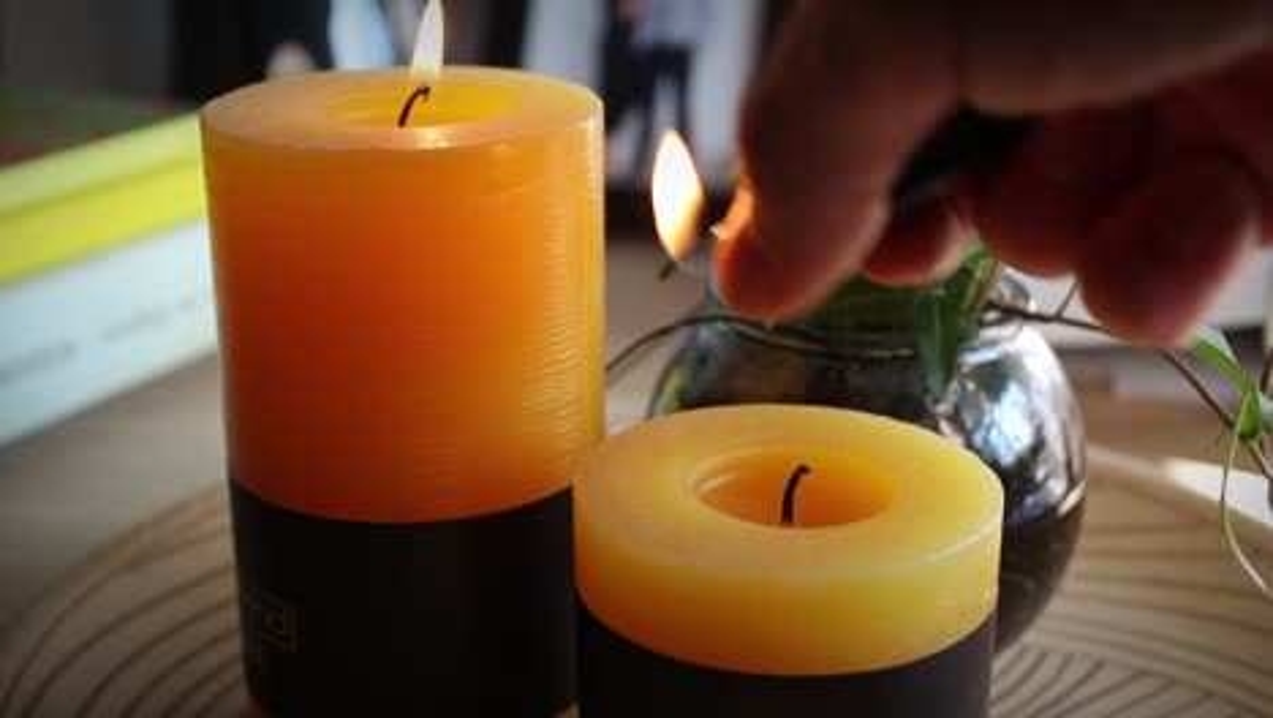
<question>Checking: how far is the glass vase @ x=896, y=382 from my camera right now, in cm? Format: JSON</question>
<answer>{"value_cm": 56.8}</answer>
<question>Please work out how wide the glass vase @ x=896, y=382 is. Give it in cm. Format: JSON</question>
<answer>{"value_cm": 9.2}</answer>
